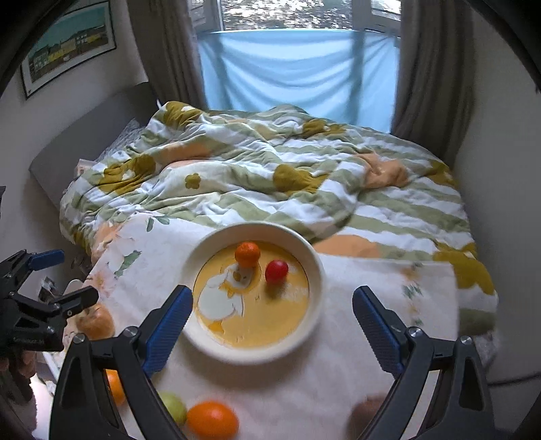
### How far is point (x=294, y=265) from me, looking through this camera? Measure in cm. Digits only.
29.1

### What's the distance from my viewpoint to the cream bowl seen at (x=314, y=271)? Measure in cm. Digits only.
26.2

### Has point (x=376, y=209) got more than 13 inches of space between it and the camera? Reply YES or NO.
YES

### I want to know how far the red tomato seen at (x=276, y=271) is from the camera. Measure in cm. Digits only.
26.5

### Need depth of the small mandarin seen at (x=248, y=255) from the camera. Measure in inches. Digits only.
10.9

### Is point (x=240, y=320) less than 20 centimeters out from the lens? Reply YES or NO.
NO

